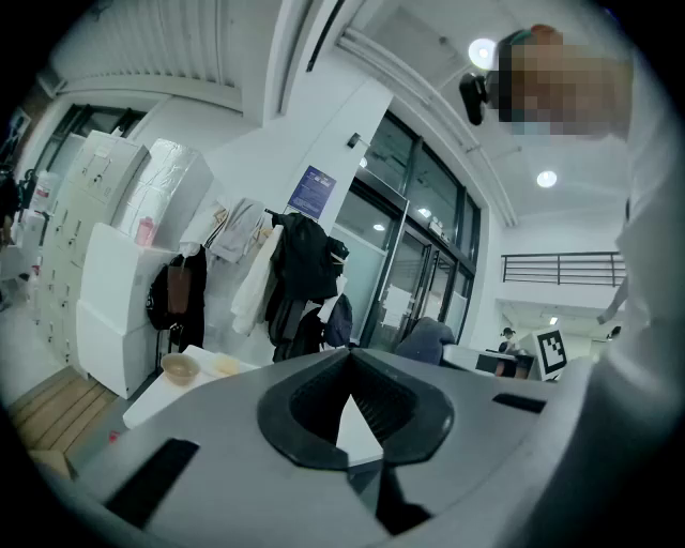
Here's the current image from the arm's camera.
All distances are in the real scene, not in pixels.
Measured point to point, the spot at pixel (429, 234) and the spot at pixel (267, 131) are 255 centimetres apart.
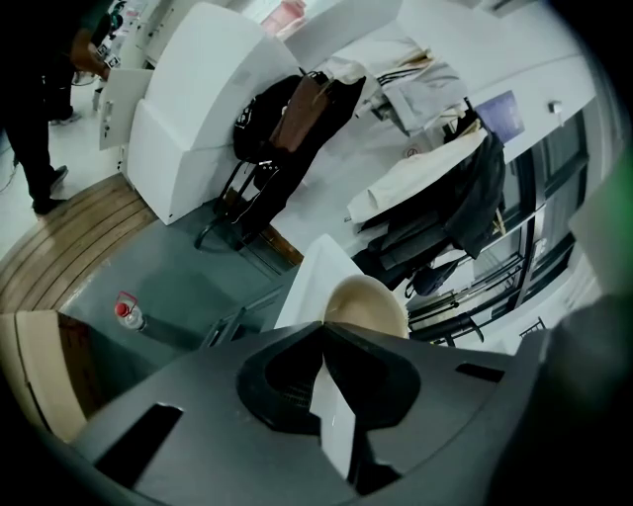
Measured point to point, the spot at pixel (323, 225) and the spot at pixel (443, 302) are 215 centimetres apart.
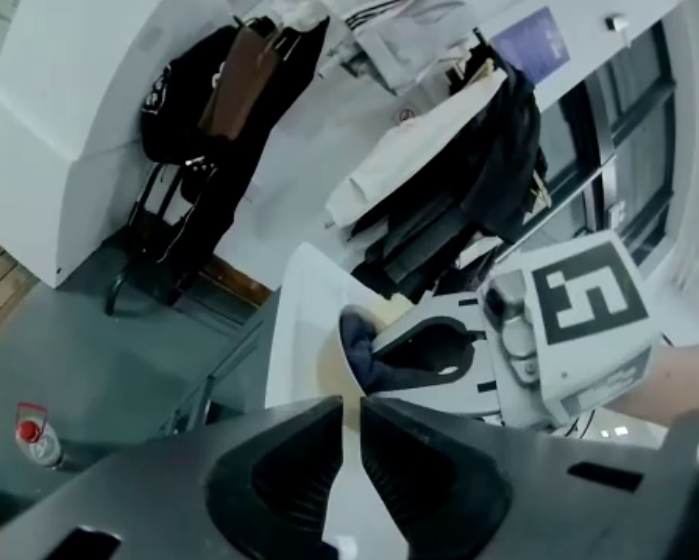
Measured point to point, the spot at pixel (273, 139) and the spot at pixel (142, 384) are 100 centimetres apart.
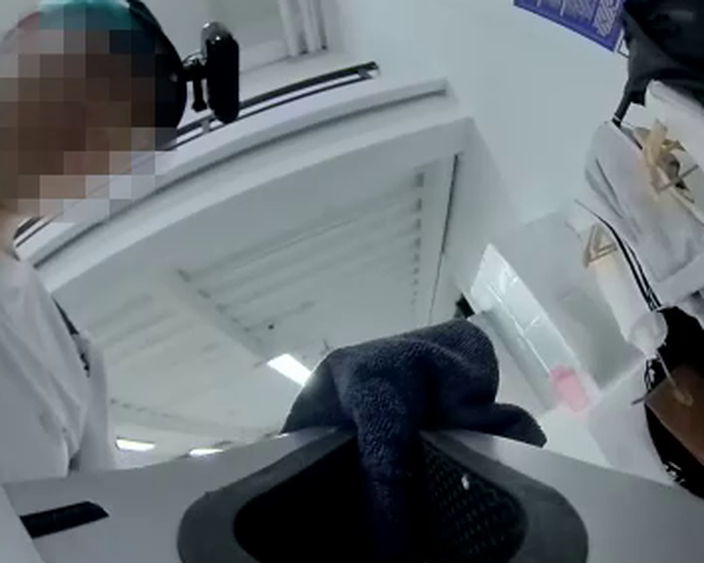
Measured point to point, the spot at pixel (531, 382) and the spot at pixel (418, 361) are 136 centimetres apart.
